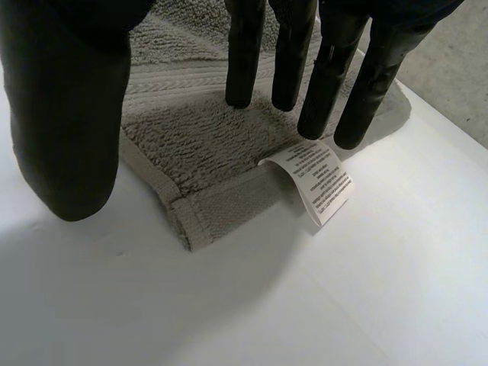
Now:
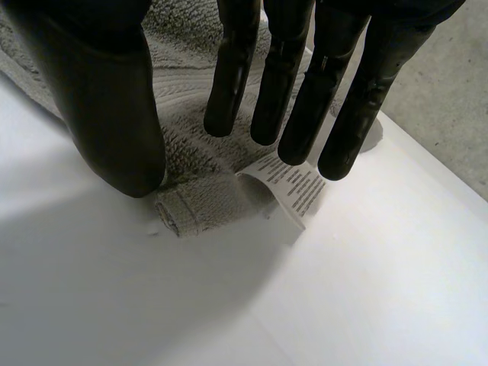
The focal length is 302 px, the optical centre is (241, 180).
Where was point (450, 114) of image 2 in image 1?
[483, 88]
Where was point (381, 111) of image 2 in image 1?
[408, 89]
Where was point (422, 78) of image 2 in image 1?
[452, 52]
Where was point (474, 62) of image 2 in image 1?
out of view
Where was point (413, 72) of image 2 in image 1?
[443, 45]
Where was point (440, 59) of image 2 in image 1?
[473, 30]
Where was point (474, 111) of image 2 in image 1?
out of view
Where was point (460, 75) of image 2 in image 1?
out of view
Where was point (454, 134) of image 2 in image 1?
[487, 108]
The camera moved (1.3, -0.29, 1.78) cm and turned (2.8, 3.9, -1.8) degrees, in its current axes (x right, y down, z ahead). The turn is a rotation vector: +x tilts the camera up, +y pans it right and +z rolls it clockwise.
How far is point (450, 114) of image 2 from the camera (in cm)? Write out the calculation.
Same point in image 1: (483, 88)
Lens distortion: small
Without the rotation = (483, 88) rotated by (-2.8, -3.9, 1.8) degrees = (451, 115)
Parallax in x = 451 - 450 = 1 px, too small to triangulate
Depth by eye ≈ 50.0 cm
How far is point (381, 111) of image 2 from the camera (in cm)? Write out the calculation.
Same point in image 1: (408, 89)
Lens distortion: small
Without the rotation = (408, 89) rotated by (-2.8, -3.9, 1.8) degrees = (383, 112)
Parallax in x = 383 - 381 = 2 px, too small to triangulate
Depth by eye ≈ 55.0 cm
